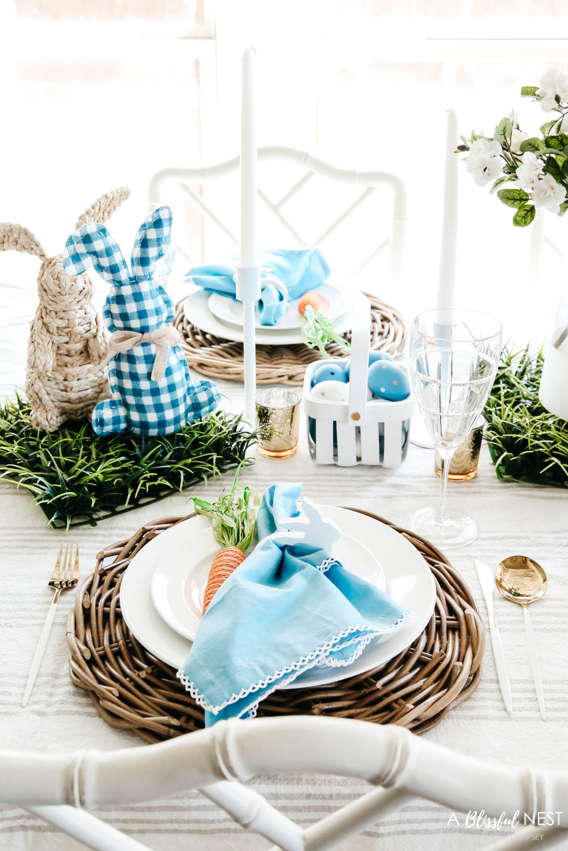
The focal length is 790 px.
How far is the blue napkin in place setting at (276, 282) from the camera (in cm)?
139.6
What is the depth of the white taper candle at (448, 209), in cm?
94.7
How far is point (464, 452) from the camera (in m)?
0.968
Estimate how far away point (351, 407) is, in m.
0.979
